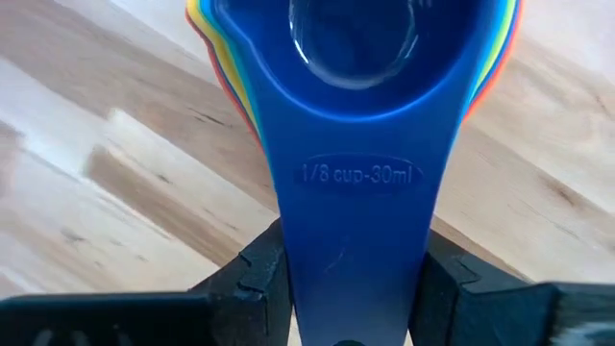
i need the depth for pixel (578, 37)
Answer: 12.9 cm.
Say the depth of pixel (231, 196).
Answer: 16.2 cm.
Which sits in front relative to the camera, pixel (356, 158) or pixel (157, 169)?
Answer: Pixel (356, 158).
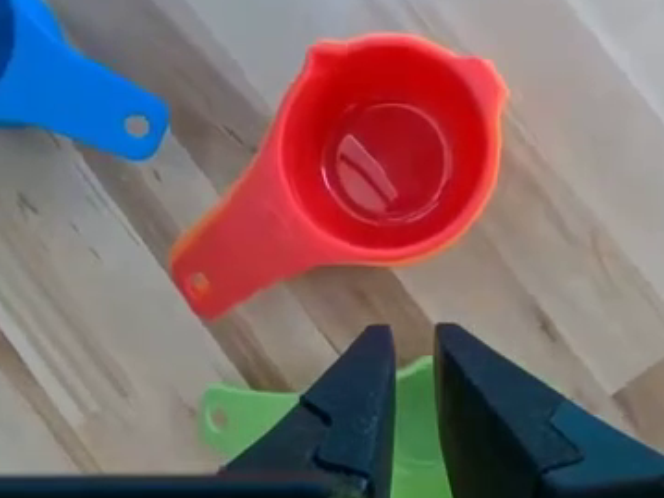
i need the depth for pixel (624, 80)
Answer: 25.8 cm.
Say the depth of pixel (531, 28).
Answer: 26.3 cm.
Which sits in front relative to the camera, pixel (232, 206) or pixel (185, 80)?
Answer: Pixel (232, 206).
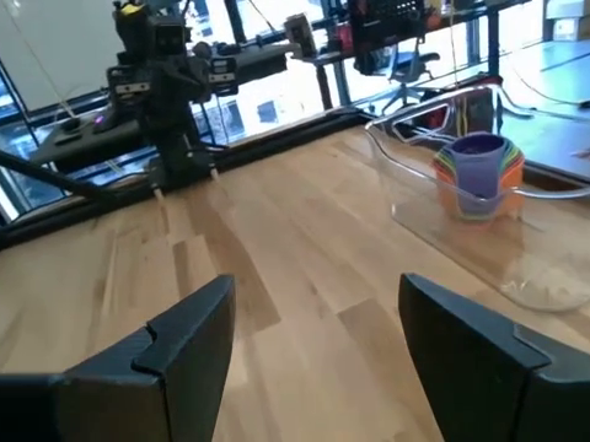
i need the depth for pixel (90, 329)
Answer: 41.6 cm.
Say the depth of pixel (316, 102).
Answer: 324.8 cm.
Which sits in front relative to the camera, pixel (161, 49) or pixel (570, 114)?
Answer: Pixel (161, 49).
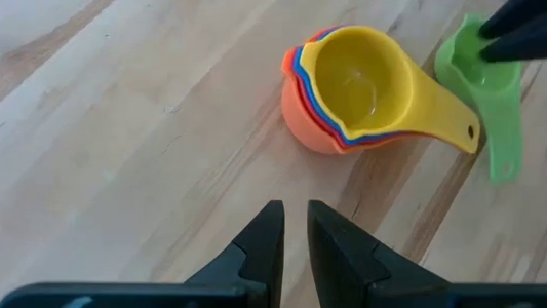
i need the depth for pixel (138, 225)
Answer: 22.4 cm.
Say the depth of pixel (70, 214).
Answer: 21.6 cm.
Which sits in front relative to the camera, pixel (510, 136) or pixel (99, 238)?
Answer: Pixel (99, 238).
